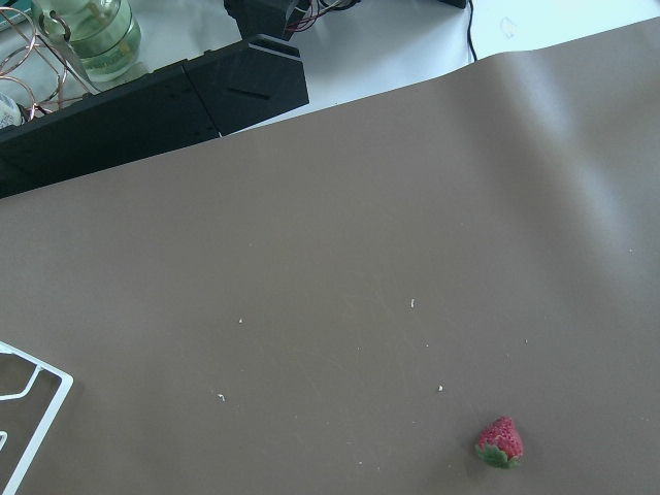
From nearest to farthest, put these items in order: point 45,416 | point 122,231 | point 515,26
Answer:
point 45,416, point 122,231, point 515,26

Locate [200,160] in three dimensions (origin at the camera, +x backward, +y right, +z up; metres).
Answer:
(-0.450, -0.122, 0.084)

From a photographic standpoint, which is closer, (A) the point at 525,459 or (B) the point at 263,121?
(A) the point at 525,459

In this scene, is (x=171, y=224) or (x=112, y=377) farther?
(x=171, y=224)

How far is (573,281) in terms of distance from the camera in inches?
15.79

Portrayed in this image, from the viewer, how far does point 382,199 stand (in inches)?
16.92

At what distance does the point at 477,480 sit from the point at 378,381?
0.103 meters

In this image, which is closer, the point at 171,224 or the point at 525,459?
the point at 525,459

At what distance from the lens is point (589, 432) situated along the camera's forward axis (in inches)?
14.54

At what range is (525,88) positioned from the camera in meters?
0.448

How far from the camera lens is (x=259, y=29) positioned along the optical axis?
51.6cm

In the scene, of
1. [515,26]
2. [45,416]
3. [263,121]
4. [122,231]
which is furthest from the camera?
[515,26]

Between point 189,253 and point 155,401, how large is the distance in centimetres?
12.7

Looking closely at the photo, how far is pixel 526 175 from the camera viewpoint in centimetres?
42.8

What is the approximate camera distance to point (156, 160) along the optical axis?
1.485 feet

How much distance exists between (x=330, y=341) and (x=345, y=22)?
16.54 inches

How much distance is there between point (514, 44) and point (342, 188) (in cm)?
32.4

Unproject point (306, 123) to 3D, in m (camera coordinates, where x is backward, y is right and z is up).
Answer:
(-0.454, -0.022, 0.120)

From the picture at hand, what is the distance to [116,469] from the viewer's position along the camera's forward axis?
14.96 inches

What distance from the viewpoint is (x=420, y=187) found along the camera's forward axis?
1.415 feet

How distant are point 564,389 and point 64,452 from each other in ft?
1.324

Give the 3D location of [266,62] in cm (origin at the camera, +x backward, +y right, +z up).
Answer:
(-45.2, -6.0, 17.7)

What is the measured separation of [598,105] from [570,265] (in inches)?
6.23
